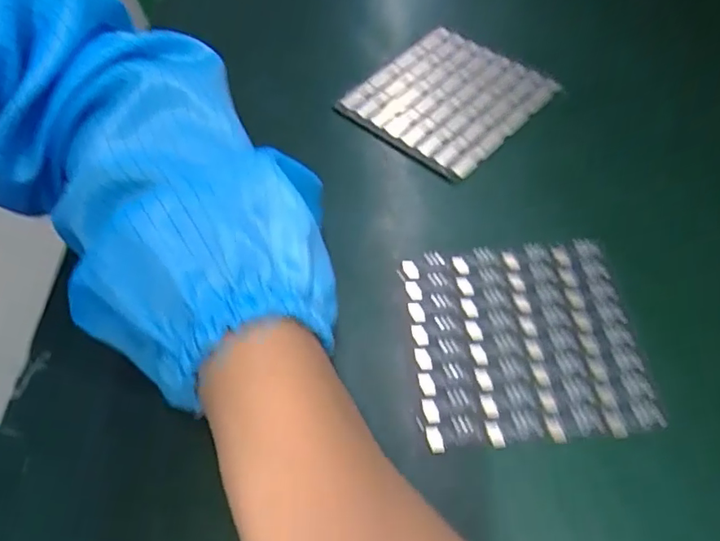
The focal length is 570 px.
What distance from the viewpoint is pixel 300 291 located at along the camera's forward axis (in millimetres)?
199

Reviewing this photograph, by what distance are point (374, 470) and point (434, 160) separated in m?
0.196

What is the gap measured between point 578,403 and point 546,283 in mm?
60

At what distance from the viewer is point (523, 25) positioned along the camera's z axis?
2.381 ft

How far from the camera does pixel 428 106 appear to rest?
1.116 feet

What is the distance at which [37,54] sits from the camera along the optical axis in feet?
0.779

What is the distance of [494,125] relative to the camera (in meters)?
0.329

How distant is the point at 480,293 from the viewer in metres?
0.273

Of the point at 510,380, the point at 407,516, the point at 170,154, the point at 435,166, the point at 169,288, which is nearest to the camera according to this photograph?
the point at 407,516

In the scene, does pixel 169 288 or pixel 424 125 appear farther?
pixel 424 125

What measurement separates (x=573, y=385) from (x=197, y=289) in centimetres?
16.5

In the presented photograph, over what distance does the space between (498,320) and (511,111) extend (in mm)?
137

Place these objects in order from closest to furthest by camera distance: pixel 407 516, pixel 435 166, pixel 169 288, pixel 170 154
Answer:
pixel 407 516 → pixel 169 288 → pixel 170 154 → pixel 435 166

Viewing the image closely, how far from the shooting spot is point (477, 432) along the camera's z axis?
0.239m

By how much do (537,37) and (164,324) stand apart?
719 millimetres

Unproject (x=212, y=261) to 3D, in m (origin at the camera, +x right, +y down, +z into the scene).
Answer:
(-0.047, -0.003, 0.182)

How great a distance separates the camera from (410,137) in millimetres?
325

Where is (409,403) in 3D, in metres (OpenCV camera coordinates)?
(0.021, 0.057, 0.244)

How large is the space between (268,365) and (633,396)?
0.163m

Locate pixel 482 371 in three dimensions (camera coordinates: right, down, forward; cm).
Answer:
(5.4, 4.4, 25.0)

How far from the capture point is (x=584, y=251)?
0.279 meters

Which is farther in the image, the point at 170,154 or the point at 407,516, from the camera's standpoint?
the point at 170,154

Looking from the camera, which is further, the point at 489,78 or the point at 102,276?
the point at 489,78
